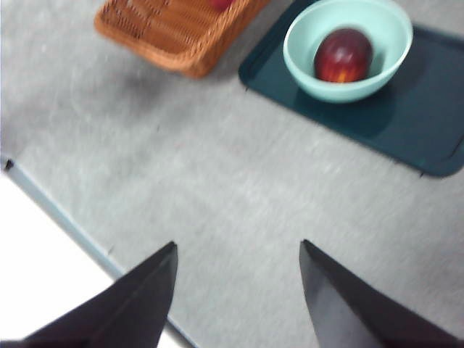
Q1. Left or right of the gripper: the wicker basket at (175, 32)?
A1. left

Q2. I need to center on the bowl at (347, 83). Shift left or right?
A2. right

Q3. Tell me the sideways distance I'd have to cover to line up with the plum. [metres]
A3. right by 0.102

Q4. What's the remaining forward stroke to the bowl? [metres] Leave out the unit.
A4. 0.234

Q5. Tell me how far the end effector's fingertips are from the dark tray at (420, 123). [metres] Leave out the unit.
A5. 0.284

